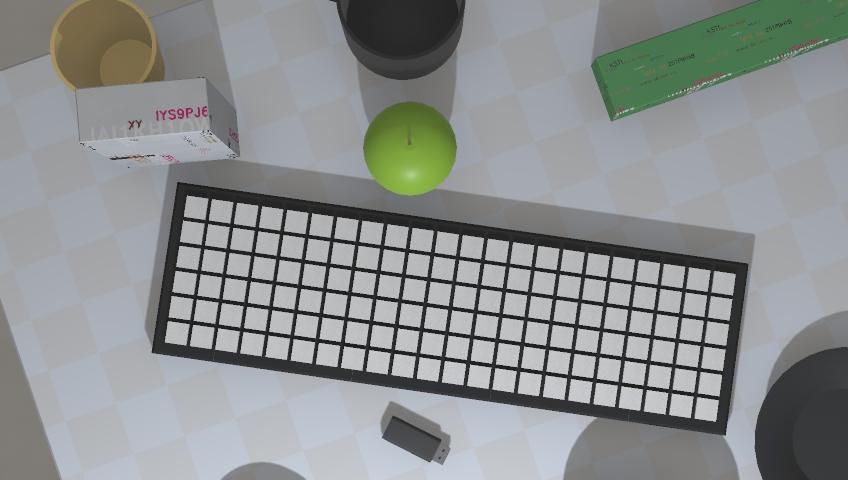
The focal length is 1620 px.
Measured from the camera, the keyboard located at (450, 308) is 1.21m away.
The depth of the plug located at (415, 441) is 1.21m.
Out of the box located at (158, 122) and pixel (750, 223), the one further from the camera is pixel (750, 223).
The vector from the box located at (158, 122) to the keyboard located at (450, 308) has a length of 0.28m.
